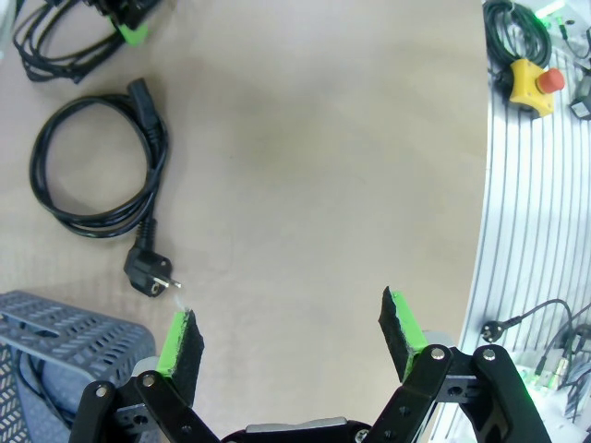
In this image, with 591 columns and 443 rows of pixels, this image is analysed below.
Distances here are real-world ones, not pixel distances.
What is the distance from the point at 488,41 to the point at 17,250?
73.2 cm

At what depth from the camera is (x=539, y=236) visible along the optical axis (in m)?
0.468

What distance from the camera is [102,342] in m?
0.226

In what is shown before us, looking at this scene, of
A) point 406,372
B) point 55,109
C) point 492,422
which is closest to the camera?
point 492,422

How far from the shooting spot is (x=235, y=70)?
0.946 ft

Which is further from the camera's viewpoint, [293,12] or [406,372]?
[293,12]

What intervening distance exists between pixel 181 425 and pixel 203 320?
0.236 meters

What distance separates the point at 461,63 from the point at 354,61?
124 millimetres

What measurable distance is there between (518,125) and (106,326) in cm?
63.8

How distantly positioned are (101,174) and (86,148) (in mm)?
35

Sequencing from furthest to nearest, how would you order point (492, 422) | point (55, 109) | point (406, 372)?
1. point (55, 109)
2. point (406, 372)
3. point (492, 422)

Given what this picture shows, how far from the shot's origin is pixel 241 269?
296 millimetres

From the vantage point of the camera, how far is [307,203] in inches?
11.70

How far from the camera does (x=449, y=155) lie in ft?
0.998

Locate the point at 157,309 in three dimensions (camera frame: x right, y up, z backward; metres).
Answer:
(-0.132, -0.079, -0.292)

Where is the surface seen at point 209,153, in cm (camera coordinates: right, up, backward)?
(-7.9, 6.6, -29.0)

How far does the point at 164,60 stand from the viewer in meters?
0.284

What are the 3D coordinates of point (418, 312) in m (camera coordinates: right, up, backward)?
(0.120, -0.084, -0.307)

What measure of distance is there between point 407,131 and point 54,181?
361mm

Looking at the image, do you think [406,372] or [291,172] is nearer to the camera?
[406,372]

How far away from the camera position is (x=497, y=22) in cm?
43.0

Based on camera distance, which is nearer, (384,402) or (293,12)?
(293,12)

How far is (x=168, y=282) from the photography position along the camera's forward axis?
10.32 inches
